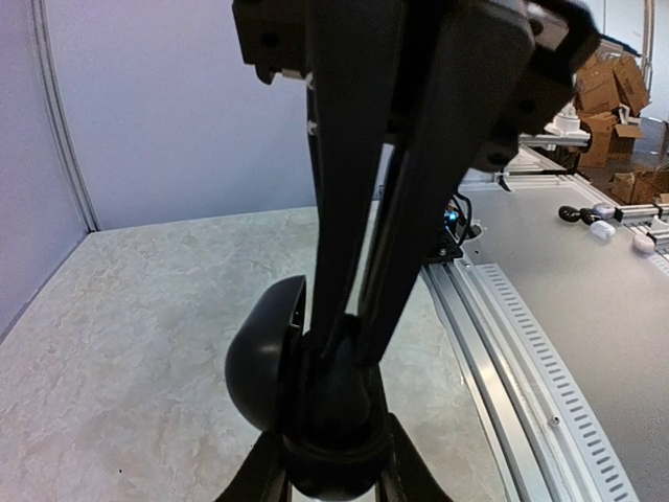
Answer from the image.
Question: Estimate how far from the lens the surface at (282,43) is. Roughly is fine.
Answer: 11 centimetres

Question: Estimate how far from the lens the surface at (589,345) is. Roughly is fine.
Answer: 35 centimetres

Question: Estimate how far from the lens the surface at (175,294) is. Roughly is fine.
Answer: 51 centimetres

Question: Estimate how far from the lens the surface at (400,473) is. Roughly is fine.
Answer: 6 centimetres

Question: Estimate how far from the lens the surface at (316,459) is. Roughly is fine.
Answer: 6 centimetres

